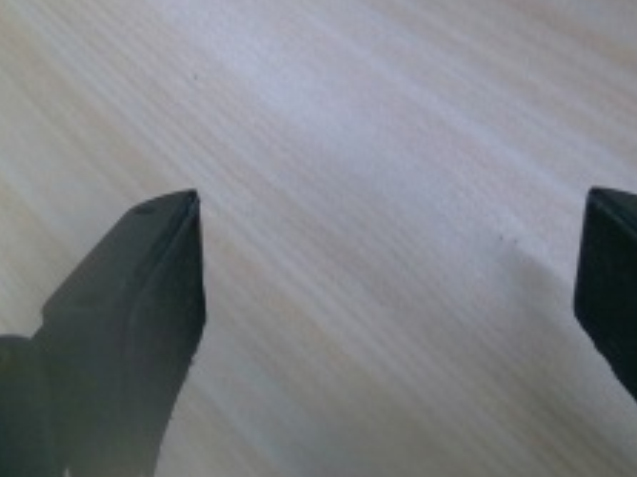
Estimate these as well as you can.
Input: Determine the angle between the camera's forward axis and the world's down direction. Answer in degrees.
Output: 14°
